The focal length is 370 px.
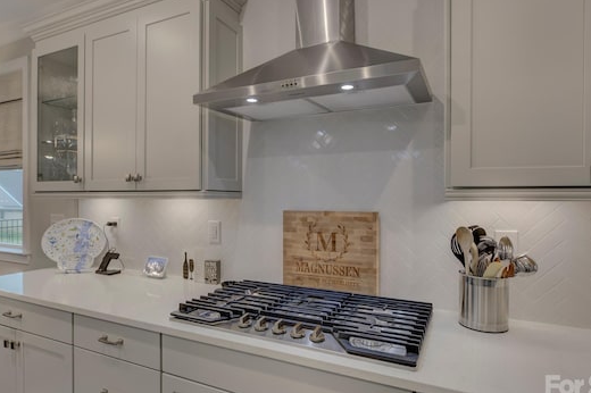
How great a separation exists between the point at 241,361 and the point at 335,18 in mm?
1375

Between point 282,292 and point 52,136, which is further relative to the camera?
point 52,136

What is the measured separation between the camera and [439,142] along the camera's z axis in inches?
61.2

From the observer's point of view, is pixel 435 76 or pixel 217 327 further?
pixel 435 76

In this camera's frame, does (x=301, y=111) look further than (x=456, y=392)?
Yes

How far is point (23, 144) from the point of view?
2.96m

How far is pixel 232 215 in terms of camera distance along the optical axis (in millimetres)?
2044

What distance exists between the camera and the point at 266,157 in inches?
77.0

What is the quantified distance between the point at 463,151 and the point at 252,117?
1.01 meters

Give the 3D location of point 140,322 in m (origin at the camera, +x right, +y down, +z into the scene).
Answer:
(-0.60, 0.48, 1.42)

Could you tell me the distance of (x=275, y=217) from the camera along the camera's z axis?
1.92 m

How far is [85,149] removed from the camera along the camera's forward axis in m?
2.11

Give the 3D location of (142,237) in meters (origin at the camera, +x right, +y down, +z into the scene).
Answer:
(-0.97, 0.26, 2.35)

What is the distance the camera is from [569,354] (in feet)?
3.68

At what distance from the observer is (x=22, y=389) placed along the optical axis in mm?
1823

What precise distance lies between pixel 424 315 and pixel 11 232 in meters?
3.54

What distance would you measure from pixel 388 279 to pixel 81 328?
136 cm

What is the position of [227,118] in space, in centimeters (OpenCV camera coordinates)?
(-35, -40, 192)

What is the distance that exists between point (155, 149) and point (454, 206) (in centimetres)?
144

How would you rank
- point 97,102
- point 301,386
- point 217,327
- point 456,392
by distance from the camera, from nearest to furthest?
point 456,392, point 301,386, point 217,327, point 97,102

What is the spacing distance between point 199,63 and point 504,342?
169cm

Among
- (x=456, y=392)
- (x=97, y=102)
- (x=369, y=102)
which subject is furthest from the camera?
(x=97, y=102)

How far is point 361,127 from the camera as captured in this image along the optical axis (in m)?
1.70
